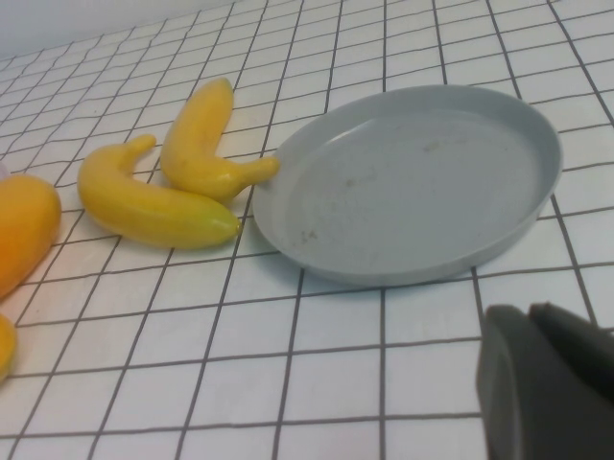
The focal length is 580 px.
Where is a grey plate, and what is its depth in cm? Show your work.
Position in the image: (413, 183)
Opposite edges: (253, 214), (561, 158)
Span in pixels = sqrt((561 - 253)^2 + (214 - 158)^2) = 313 px
Real span: about 18.6 cm
Depth = focal length * real span / span in pixels = 580 * 18.6 / 313 = 34.5 cm
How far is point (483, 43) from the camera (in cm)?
49.4
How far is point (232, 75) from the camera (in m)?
0.588
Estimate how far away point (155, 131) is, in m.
0.539
